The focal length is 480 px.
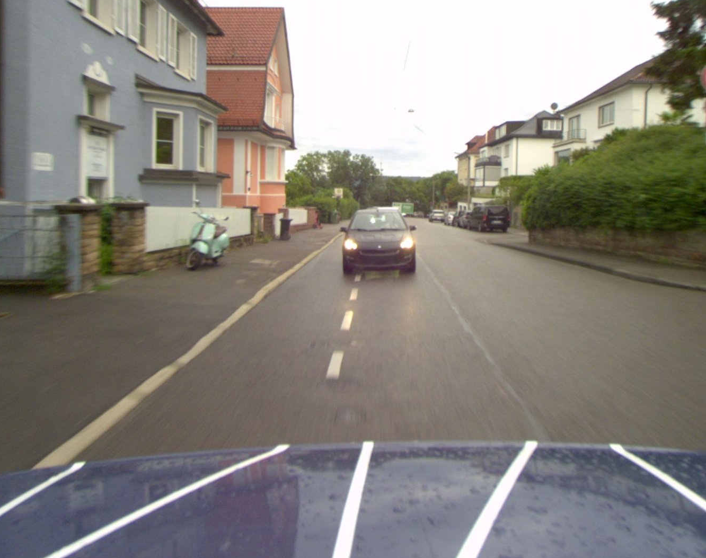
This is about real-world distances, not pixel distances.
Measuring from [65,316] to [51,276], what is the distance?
80 centimetres

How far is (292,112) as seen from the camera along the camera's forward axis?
30.5 m

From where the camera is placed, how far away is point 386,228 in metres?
13.1

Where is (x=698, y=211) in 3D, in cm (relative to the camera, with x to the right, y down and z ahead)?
(644, -126, 868)

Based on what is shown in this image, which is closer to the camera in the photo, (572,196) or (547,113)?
(572,196)

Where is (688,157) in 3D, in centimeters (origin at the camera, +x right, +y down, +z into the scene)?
(728, -262, 990)

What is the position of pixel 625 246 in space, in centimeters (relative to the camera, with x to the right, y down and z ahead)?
(682, -82, 1183)

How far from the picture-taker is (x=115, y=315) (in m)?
6.98

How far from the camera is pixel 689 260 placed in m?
9.31

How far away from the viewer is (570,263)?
12.0 meters

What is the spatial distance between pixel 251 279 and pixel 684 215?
28.9 feet

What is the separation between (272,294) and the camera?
29.7 feet

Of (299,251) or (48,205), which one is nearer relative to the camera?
(48,205)

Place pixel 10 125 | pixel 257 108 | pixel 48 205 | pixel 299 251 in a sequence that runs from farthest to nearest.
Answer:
pixel 257 108, pixel 299 251, pixel 48 205, pixel 10 125

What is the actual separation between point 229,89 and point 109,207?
1469 cm

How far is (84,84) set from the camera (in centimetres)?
978

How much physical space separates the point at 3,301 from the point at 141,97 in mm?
7195

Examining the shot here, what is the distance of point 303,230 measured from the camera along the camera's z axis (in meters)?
27.9

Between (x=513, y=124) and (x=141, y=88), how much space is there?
6073 centimetres

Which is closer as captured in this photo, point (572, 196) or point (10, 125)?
point (10, 125)

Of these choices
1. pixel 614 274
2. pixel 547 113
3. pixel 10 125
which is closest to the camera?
pixel 10 125

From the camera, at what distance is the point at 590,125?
38184 millimetres

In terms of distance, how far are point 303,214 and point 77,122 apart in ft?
64.4
